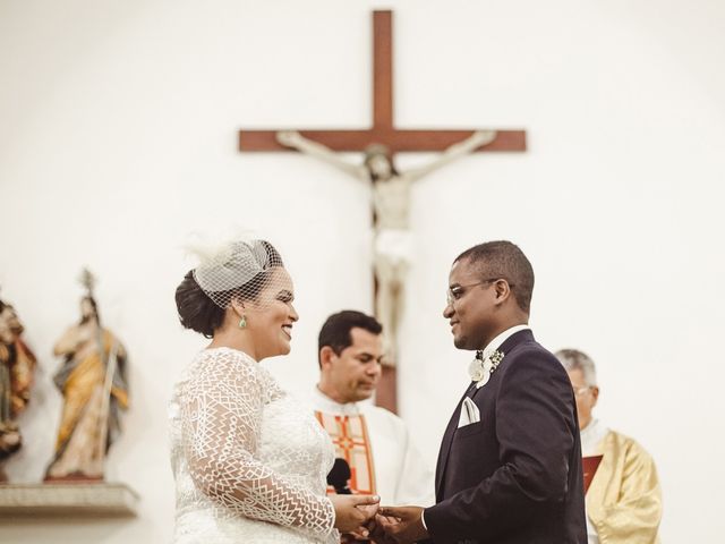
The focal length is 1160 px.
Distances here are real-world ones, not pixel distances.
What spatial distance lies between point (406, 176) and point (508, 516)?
450 cm

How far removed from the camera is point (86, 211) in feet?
24.7

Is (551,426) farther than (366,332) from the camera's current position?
No

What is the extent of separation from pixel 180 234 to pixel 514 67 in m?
2.47

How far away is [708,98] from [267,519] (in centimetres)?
554

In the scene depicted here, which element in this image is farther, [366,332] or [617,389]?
[617,389]

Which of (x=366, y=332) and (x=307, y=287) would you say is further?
(x=307, y=287)

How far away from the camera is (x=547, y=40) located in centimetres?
781

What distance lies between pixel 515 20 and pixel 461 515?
17.3 feet

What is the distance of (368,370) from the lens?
5246 mm

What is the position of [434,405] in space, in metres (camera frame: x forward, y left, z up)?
(7.14, -0.44, -0.82)

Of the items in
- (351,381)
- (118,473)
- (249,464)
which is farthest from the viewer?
(118,473)

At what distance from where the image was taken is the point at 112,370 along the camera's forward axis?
6.88 m

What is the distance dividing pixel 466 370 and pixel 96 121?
2937 millimetres

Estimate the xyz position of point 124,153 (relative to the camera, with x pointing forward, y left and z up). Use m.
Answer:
(7.64, 1.57, 0.78)

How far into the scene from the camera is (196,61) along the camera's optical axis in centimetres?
784

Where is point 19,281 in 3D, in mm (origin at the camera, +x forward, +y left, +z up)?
(7395, 2178, -61)

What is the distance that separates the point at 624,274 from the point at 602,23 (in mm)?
1768

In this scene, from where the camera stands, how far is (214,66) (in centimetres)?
782

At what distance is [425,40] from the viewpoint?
25.8ft

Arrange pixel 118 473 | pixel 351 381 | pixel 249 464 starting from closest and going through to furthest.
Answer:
pixel 249 464
pixel 351 381
pixel 118 473

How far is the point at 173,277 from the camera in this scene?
7.39 metres

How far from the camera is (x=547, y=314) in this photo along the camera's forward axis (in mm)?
7250
